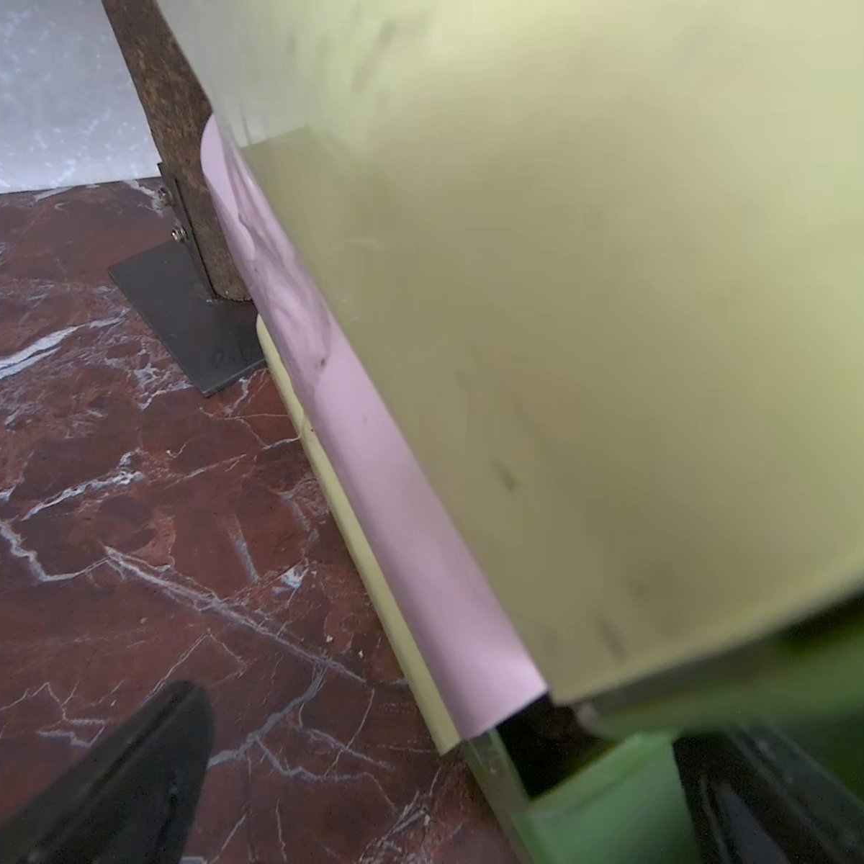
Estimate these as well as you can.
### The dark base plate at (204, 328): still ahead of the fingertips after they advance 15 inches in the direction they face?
No.

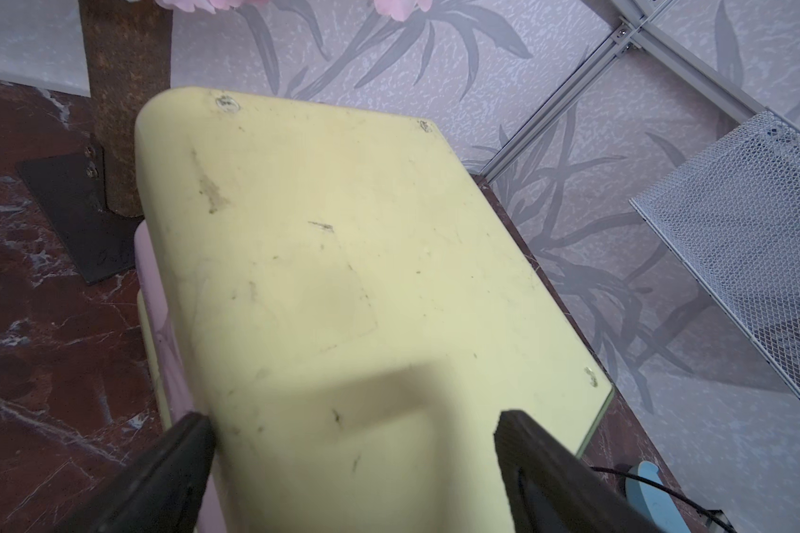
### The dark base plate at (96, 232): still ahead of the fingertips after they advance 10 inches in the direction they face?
No.

